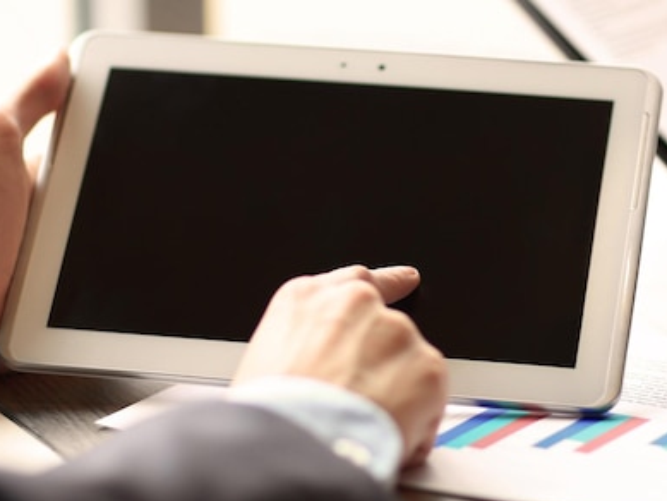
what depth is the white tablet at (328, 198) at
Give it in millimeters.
779
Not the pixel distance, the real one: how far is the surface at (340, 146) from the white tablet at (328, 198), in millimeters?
24
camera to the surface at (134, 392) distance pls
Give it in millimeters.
775
